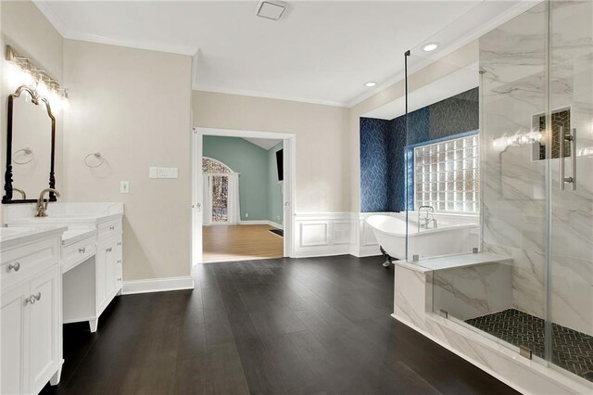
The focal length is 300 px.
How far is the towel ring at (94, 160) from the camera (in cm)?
303.5
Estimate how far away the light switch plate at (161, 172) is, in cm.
325.6
